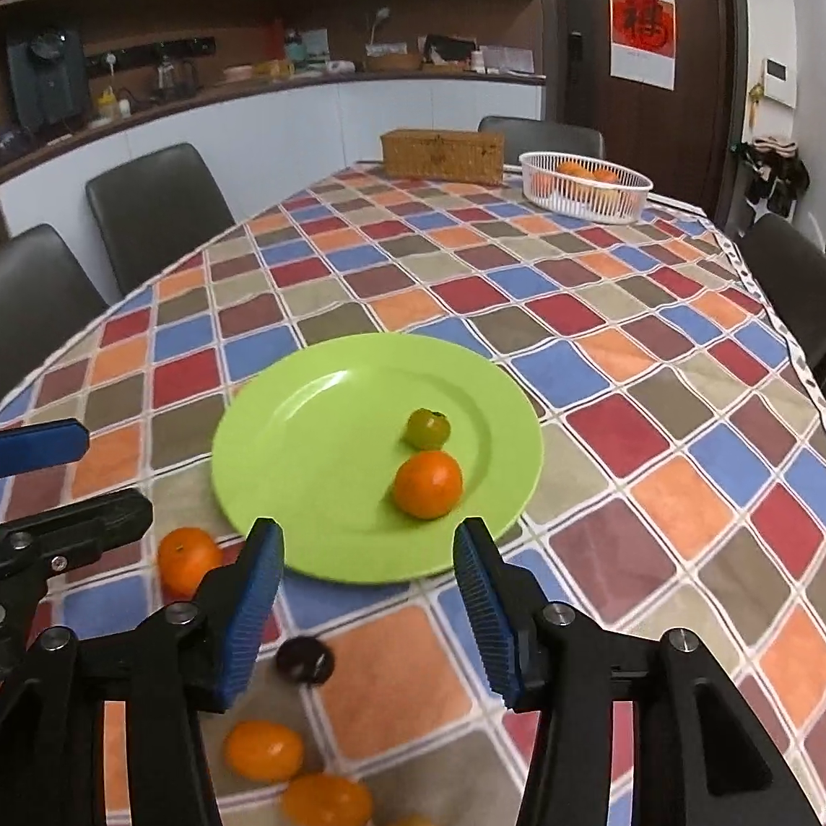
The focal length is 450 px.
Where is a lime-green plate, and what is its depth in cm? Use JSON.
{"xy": [311, 450], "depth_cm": 30.3}
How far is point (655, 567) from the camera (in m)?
0.216
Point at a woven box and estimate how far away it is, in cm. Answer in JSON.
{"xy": [411, 154], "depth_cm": 81.2}
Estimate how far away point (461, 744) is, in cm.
16.2
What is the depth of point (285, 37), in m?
1.683
